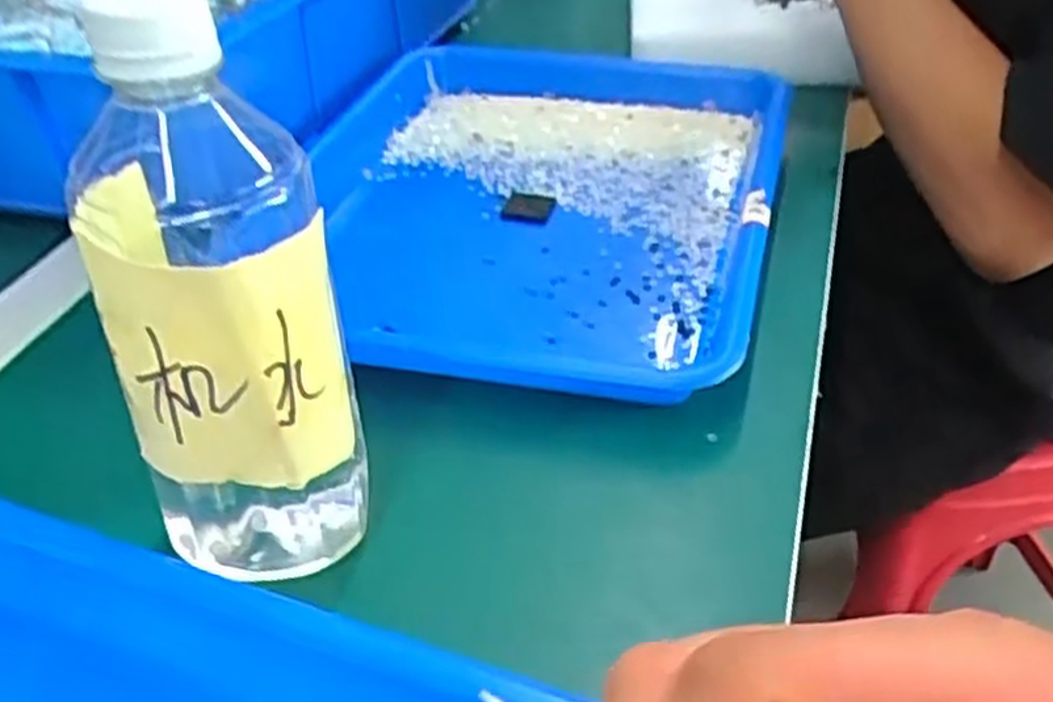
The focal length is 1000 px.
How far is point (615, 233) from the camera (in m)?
0.511
